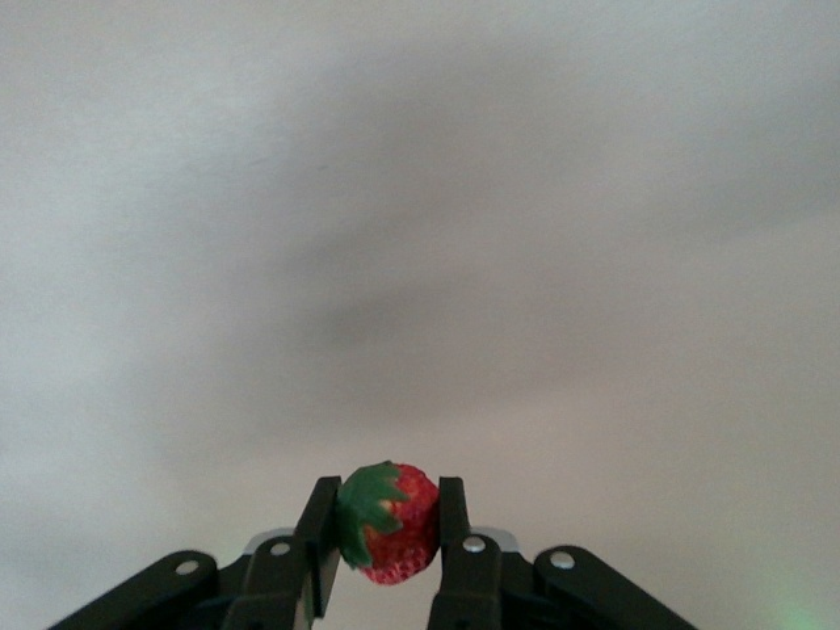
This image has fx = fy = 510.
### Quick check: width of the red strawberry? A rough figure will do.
27mm

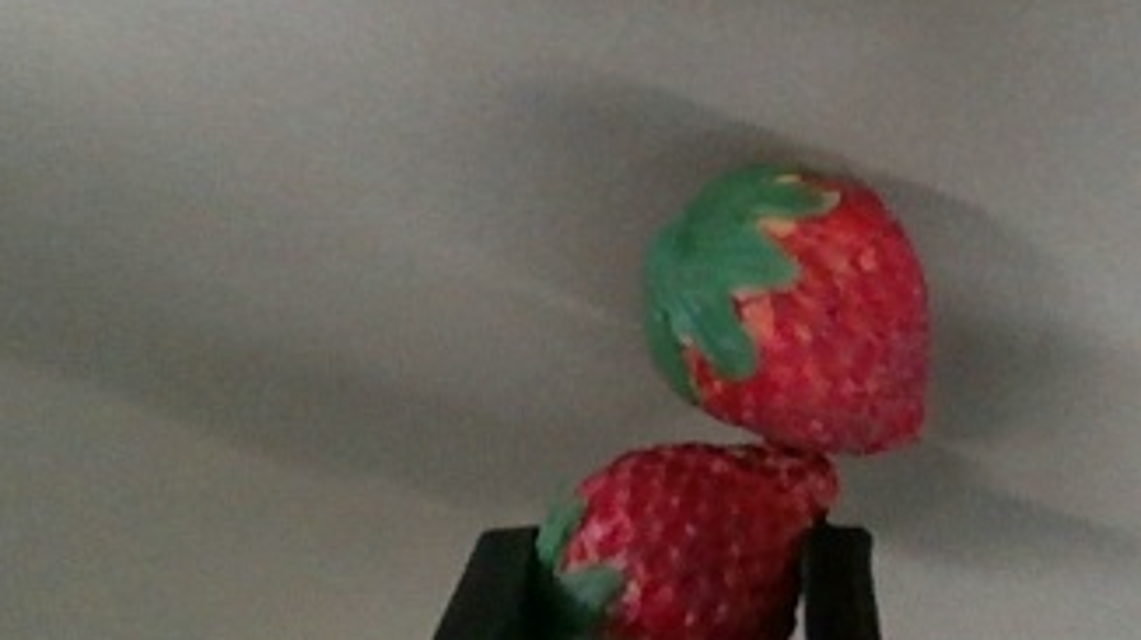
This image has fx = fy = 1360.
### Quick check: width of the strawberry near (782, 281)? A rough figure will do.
32mm

